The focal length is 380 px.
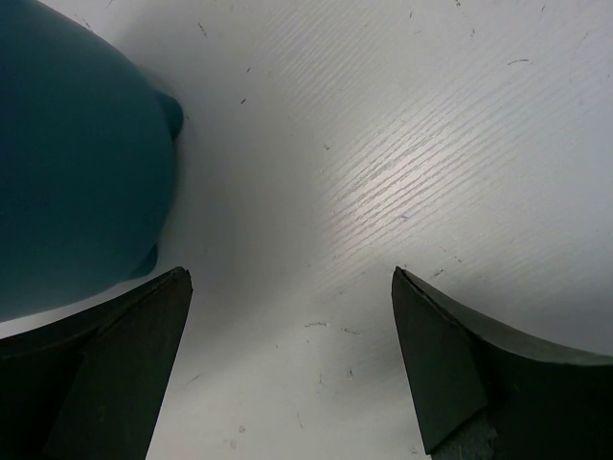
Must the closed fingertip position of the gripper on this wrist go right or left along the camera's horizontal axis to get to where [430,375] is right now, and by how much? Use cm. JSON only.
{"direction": "right", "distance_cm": 4.1}

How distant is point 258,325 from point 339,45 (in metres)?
0.192

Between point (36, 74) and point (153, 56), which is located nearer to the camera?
point (36, 74)

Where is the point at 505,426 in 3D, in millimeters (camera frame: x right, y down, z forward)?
(36, 34, 67)

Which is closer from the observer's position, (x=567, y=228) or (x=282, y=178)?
(x=567, y=228)

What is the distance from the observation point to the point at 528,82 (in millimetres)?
189

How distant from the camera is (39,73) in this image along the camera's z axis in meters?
0.180

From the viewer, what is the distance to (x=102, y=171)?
212mm

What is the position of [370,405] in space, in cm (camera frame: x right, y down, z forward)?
(3.9, 10.4, 22.9)

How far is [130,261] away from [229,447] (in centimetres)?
15.5

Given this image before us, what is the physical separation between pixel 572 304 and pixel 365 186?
123mm

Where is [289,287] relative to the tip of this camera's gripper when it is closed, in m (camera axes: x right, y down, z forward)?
(-0.005, 0.018, 0.102)

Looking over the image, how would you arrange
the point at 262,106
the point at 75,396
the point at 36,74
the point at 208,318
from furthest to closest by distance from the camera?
the point at 208,318 > the point at 262,106 > the point at 36,74 > the point at 75,396

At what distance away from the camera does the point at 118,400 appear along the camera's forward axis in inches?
3.65

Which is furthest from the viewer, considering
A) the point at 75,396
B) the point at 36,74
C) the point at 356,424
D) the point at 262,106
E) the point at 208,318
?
the point at 208,318

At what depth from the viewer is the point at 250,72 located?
0.857 ft

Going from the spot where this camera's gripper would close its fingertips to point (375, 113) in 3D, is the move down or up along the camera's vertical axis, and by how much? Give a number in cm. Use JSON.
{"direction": "up", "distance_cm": 8.9}

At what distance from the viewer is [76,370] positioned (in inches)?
2.99

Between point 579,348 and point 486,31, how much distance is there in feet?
0.554

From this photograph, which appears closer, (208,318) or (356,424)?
(356,424)

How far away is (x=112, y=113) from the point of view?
218mm

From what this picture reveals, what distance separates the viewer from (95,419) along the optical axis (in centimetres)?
8.3

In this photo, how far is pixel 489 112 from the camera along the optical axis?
0.197 m

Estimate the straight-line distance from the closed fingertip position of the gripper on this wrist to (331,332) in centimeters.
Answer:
10.2

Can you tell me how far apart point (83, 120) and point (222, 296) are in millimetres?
143

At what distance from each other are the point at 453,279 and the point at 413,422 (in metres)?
0.088

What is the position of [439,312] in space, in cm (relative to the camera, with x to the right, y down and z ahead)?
(3.5, 2.0, 9.8)
